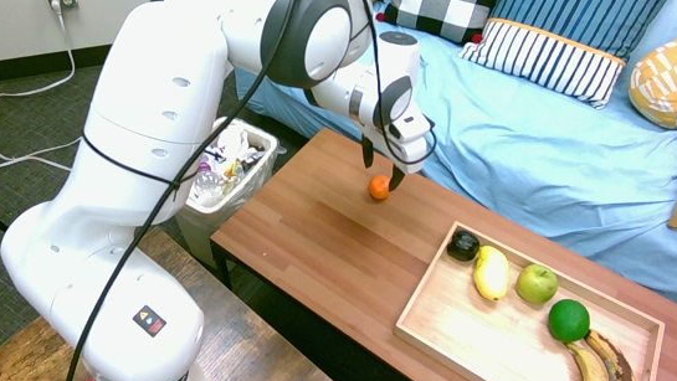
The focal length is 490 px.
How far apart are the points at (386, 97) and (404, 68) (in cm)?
7.4
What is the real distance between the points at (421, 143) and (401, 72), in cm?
15.8
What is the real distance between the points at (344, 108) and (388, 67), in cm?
10.0
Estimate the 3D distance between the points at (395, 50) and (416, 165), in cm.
23.6
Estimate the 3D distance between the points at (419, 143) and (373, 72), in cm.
18.3
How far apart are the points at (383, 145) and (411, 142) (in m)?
0.090
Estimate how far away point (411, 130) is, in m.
0.909
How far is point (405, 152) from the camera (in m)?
0.926
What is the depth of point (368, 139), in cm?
106.9
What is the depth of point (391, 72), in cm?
82.7
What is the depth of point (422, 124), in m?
0.919
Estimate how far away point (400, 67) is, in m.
0.838
